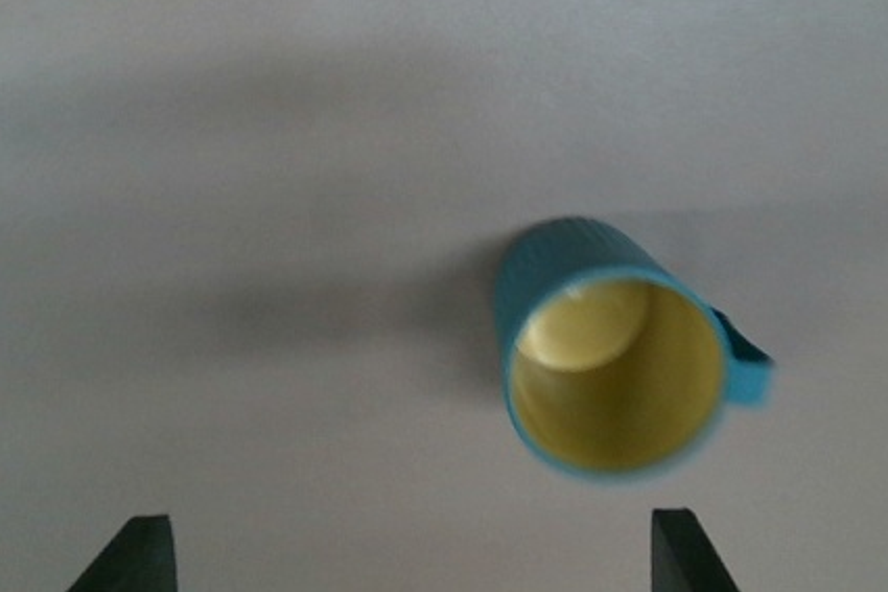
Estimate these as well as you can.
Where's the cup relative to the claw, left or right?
Right.
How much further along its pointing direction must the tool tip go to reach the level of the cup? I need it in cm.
20.5 centimeters.
